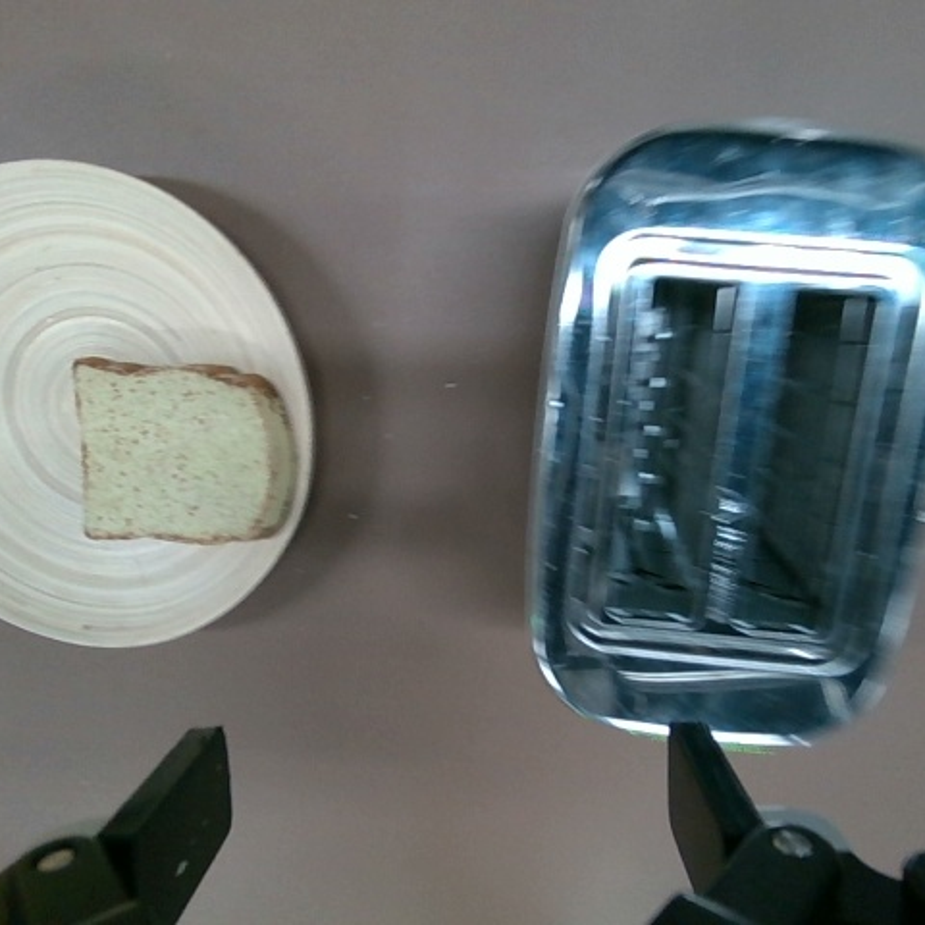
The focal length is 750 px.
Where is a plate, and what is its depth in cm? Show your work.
Position in the image: (27, 268)
Opposite edges: (95, 166), (95, 644)
Apparent size = 644 − 166 = 478 px
Physical size ≈ 30.0 cm
Depth = focal length × physical size ÷ apparent size = 750 × 30.0 ÷ 478 = 47.1 cm
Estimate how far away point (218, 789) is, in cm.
14.6
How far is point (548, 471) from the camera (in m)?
0.304
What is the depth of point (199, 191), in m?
0.460
